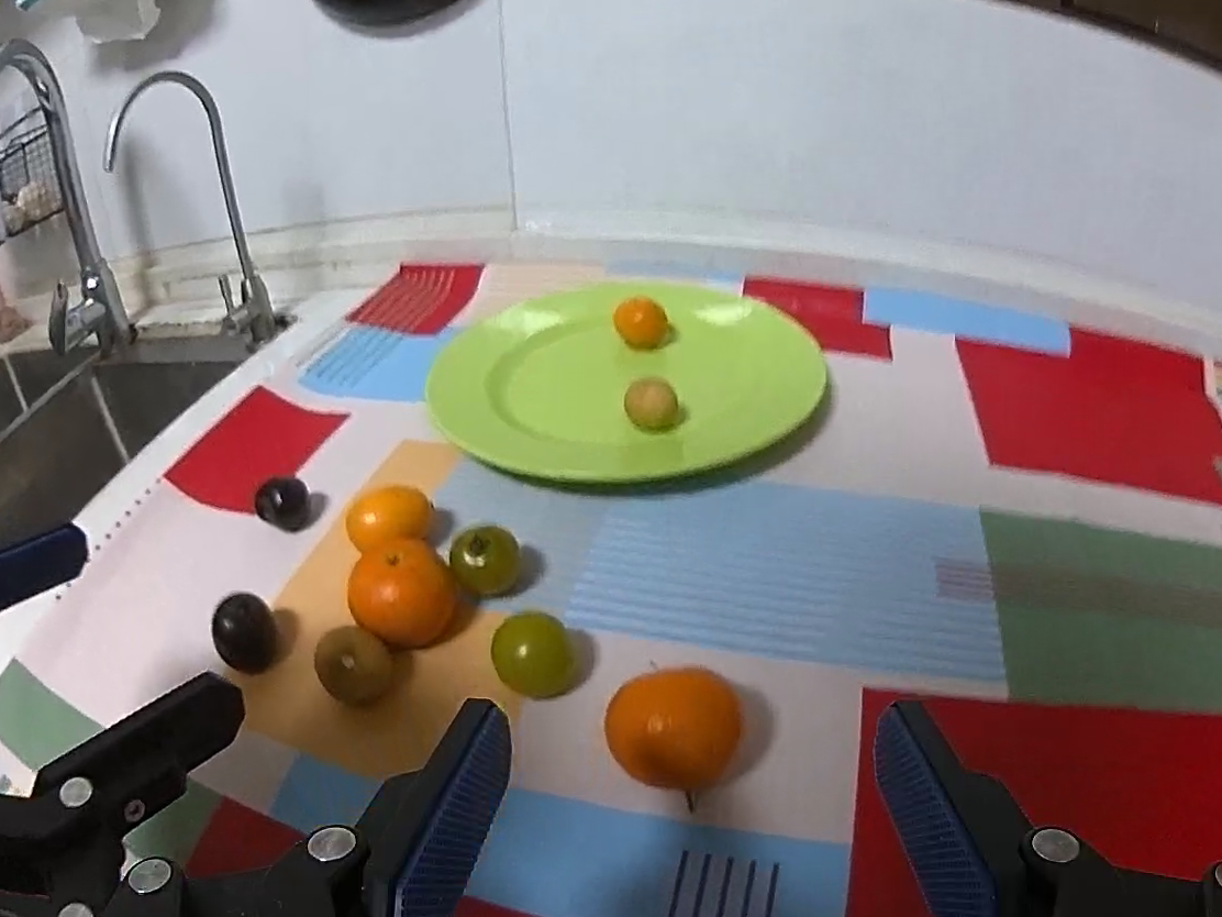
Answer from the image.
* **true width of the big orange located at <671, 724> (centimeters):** 3.9
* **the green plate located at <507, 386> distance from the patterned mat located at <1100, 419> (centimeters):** 35.8
